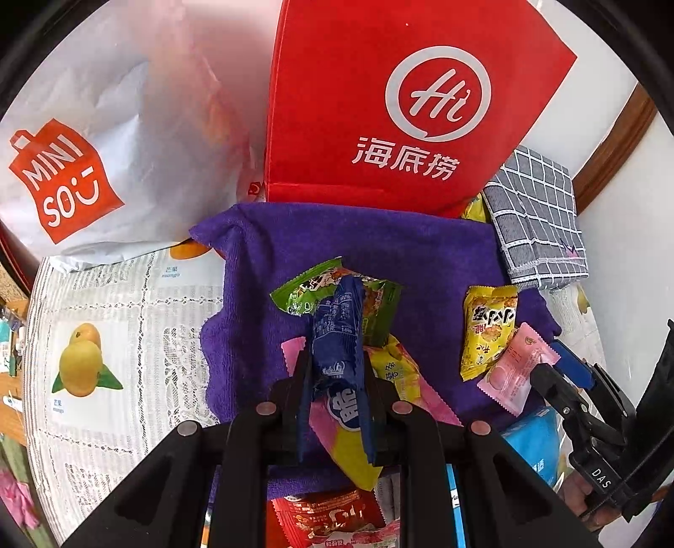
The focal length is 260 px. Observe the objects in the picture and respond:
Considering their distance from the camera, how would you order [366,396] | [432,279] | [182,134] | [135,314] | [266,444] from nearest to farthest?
[266,444] → [366,396] → [182,134] → [135,314] → [432,279]

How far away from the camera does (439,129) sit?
6.20 inches

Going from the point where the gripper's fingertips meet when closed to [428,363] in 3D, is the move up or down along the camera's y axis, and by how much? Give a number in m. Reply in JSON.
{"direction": "down", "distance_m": 0.026}

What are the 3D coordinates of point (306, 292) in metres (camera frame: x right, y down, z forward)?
(-0.018, 0.000, 0.174)

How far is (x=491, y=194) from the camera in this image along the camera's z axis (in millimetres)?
252

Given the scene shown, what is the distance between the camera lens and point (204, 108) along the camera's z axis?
125 millimetres

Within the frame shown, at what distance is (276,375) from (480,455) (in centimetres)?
14.8

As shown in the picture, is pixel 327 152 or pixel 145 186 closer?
pixel 145 186

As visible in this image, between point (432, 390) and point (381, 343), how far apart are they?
6.3cm

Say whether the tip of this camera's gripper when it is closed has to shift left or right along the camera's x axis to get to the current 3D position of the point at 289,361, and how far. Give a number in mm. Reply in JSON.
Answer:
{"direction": "left", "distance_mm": 27}

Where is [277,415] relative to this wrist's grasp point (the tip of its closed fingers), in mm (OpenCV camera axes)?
(-17, 4, -57)

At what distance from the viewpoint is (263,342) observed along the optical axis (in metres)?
0.18

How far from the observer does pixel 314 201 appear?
21.8 cm

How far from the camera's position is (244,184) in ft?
0.72

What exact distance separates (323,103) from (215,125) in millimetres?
79

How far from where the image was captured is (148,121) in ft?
0.29

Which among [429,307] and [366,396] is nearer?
[366,396]

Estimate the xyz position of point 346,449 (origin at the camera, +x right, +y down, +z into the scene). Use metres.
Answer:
(0.008, 0.085, 0.122)

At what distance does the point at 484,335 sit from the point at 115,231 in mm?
311

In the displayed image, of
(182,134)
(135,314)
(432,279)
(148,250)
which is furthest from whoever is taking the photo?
(432,279)

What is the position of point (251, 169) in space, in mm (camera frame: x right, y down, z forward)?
(-82, -124, 230)

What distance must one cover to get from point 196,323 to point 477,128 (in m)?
0.27

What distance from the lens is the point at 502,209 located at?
24.6 centimetres

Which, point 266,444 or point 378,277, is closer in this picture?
point 266,444

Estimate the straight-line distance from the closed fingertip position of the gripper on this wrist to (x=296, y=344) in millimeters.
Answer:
41

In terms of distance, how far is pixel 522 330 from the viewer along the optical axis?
20.6 centimetres

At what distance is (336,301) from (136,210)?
0.494ft
